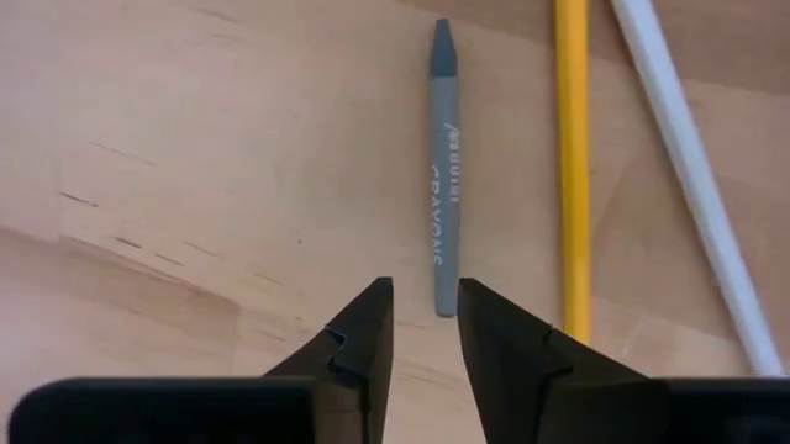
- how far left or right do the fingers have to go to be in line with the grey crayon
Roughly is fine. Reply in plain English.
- For the grey crayon: 5 mm right.
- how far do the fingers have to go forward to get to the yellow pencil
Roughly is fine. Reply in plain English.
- 19 mm from the fingertips.
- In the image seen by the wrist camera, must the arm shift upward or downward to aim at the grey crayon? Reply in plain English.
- Go up to aim at the grey crayon.
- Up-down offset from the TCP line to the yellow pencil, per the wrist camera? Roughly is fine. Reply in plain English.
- About 68 mm up.
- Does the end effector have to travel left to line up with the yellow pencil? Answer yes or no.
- no
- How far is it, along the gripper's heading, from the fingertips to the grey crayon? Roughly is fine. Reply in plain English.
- About 20 mm along the axis.
